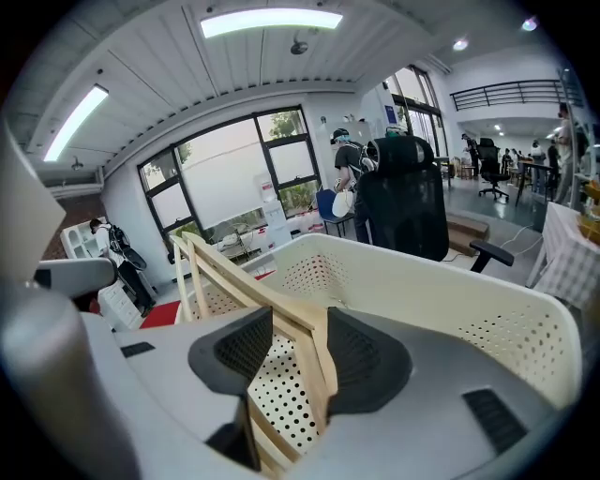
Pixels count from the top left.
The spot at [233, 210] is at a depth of 2.70 m.
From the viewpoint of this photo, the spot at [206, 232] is 2.66 m away.
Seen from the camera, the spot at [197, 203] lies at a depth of 2.45 m.
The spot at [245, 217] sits 2.81 m from the camera.
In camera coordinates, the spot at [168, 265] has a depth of 2.35 m.
